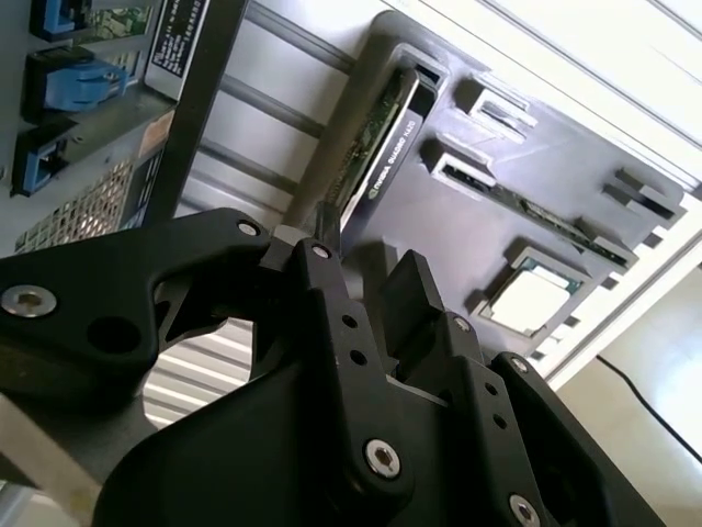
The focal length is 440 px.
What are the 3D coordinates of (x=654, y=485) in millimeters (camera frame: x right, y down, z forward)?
(1389, 1018, 1960)

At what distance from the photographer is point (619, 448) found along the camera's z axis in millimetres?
1808

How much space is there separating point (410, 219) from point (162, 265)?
209 millimetres

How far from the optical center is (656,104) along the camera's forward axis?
246 mm

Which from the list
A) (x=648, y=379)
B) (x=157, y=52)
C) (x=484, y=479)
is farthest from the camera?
(x=648, y=379)

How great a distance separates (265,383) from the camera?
0.242ft

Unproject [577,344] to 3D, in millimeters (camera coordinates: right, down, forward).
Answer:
(180, 64, 340)

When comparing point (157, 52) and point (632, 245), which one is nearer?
point (157, 52)

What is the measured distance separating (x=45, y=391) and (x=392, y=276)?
0.352ft

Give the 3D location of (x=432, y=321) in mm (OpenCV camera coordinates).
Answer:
(23, 16, 121)

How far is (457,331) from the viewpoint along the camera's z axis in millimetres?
116

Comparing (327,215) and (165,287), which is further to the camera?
(327,215)

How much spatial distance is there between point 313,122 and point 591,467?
0.707 feet

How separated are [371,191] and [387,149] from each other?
0.019 meters

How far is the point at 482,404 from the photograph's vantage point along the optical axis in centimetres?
8.5

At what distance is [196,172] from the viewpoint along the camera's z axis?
265 millimetres

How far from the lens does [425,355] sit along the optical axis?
0.115 m

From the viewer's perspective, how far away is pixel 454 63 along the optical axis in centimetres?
22.8

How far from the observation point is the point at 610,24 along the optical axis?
0.737 ft

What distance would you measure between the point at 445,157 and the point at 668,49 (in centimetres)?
13.4

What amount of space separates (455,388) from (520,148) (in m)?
0.200

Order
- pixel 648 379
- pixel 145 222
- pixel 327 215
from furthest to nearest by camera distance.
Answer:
pixel 648 379
pixel 145 222
pixel 327 215

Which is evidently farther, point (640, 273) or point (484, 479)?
point (640, 273)
